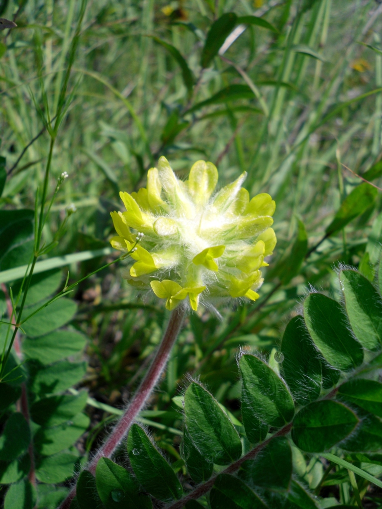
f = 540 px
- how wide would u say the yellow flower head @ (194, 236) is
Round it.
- 4 cm
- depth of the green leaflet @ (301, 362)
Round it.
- 13 cm
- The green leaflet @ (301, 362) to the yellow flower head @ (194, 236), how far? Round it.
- 4 cm
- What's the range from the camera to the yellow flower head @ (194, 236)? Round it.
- 15 cm
